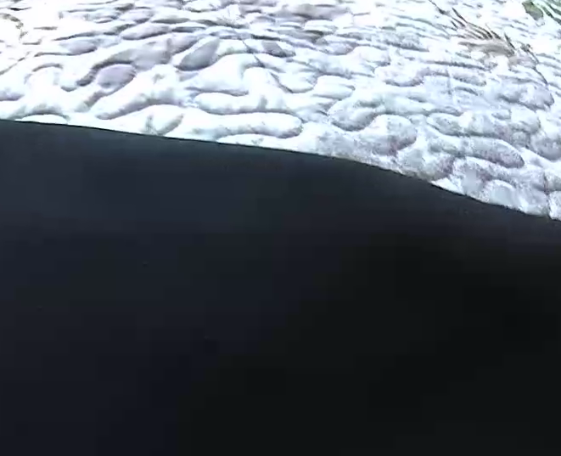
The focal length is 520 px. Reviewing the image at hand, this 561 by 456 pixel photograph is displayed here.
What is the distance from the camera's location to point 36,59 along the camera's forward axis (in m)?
0.235

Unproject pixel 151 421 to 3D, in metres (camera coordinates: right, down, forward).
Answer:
(-0.032, 0.045, 0.117)

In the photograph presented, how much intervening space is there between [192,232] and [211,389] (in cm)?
4.5

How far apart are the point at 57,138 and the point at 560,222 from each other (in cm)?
18.1

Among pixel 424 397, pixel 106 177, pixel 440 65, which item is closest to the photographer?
pixel 424 397

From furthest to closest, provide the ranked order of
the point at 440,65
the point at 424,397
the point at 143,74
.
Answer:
the point at 440,65 → the point at 143,74 → the point at 424,397

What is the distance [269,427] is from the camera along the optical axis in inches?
4.75

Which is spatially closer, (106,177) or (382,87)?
(106,177)

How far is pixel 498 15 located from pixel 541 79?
110 millimetres

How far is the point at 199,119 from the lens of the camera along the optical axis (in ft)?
0.703

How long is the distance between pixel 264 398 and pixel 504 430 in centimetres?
7.1

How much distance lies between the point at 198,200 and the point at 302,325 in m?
0.048

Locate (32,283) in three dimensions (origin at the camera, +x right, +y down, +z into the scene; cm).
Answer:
(-6.7, 1.2, 13.1)

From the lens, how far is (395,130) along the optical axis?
22.8 cm

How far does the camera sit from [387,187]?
165 mm

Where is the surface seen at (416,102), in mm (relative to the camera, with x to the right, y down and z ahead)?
(65, -64, 247)

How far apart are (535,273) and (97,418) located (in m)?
0.140

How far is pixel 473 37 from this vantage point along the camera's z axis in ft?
1.066

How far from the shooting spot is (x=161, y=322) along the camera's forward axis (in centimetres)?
13.0

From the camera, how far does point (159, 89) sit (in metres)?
0.224

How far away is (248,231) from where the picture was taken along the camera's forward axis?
0.483ft

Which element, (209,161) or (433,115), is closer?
(209,161)
